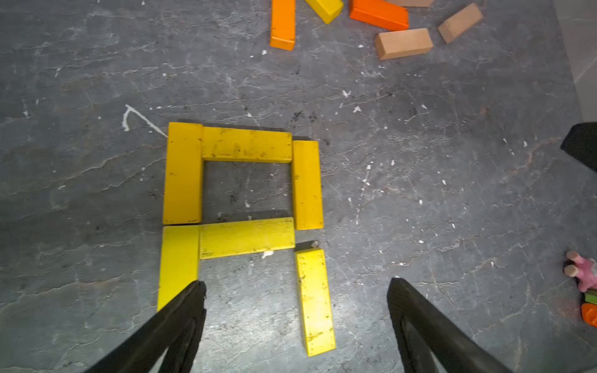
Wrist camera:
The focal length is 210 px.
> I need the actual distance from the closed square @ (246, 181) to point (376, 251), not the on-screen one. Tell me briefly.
The 3D distance between the closed square @ (246, 181) and point (376, 251) comes to 17.1 cm.
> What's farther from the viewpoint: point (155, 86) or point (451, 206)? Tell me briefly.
Between point (155, 86) and point (451, 206), the more distant from the lens is point (451, 206).
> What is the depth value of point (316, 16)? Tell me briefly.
The depth of point (316, 16) is 28.0 cm.
